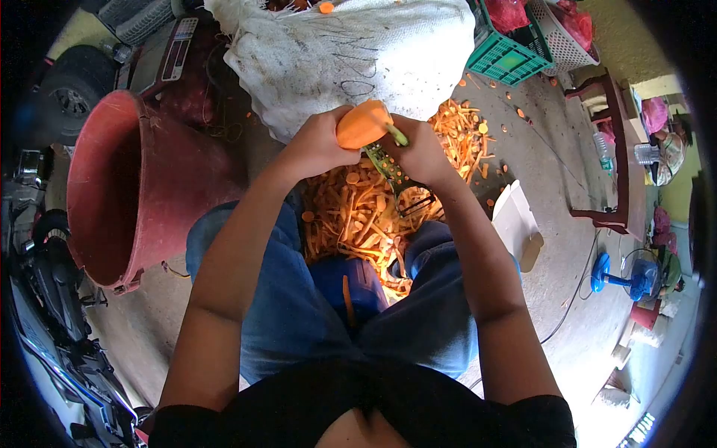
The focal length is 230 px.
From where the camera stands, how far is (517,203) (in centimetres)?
80.6

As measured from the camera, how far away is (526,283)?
0.87m

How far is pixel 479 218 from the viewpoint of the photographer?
0.25 metres

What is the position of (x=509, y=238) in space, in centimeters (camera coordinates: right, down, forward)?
(62.3, 3.9, 78.8)

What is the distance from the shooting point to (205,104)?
635 millimetres

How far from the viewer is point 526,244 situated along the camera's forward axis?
81.7 cm

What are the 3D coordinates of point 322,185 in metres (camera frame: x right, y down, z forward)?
(-0.114, -0.146, 0.757)

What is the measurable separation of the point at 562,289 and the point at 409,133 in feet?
4.42

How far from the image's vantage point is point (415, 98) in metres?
0.39

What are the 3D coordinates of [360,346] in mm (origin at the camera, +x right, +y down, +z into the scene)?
(8, 225, 399)

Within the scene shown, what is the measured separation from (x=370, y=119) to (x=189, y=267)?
32.5cm

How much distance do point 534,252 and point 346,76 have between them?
3.278ft

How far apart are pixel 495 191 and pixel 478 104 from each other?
381 mm

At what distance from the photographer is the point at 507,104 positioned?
77.1cm

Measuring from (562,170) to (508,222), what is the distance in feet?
1.78

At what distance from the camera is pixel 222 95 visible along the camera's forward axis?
0.68 metres

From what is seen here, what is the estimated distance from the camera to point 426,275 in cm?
41.6

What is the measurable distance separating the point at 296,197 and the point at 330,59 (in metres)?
0.50
